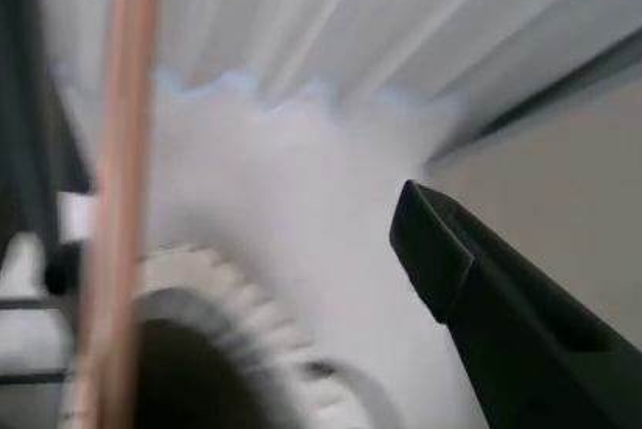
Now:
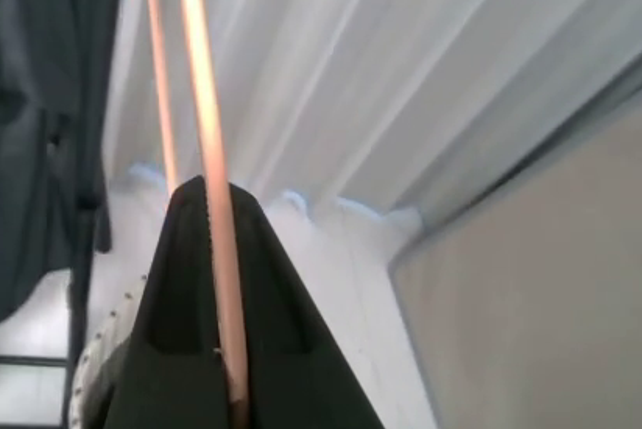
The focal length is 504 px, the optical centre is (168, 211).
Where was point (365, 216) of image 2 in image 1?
[400, 107]
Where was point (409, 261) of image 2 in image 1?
[446, 167]
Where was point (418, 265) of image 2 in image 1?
[456, 171]
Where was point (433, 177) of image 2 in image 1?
[490, 64]
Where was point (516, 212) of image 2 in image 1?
[593, 125]
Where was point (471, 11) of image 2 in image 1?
out of view
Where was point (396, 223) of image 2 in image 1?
[434, 116]
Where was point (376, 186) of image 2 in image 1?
[418, 75]
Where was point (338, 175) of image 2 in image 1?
[376, 67]
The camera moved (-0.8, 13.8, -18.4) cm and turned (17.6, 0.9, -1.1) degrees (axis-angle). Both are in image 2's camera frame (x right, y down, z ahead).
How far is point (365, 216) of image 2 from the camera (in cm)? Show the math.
In image 1: (400, 107)
Lens distortion: small
Without the rotation = (400, 107) rotated by (-17.6, -0.9, 1.1) degrees = (388, 268)
Parallax in y = 268 − 216 = 52 px
Pixels from centre = 268 − 211 = 57 px
Depth = (focal length × move down − pixels from centre × move ahead) / parallax = (504 × 13.8 − 57 × (-18.4)) / 52 = (6955.2 − (-1048.8)) / 52 = 8004 / 52 = 153.9 cm
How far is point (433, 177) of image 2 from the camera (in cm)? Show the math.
In image 1: (490, 64)
Lens distortion: small
Without the rotation = (490, 64) rotated by (-17.6, -0.9, 1.1) degrees = (468, 229)
Parallax in y = 229 − 177 = 52 px
Pixels from centre = 229 − 211 = 18 px
Depth = (focal length × move down − pixels from centre × move ahead) / parallax = (504 × 13.8 − 18 × (-18.4)) / 52 = (6955.2 − (-331.2)) / 52 = 7286.4 / 52 = 140.1 cm
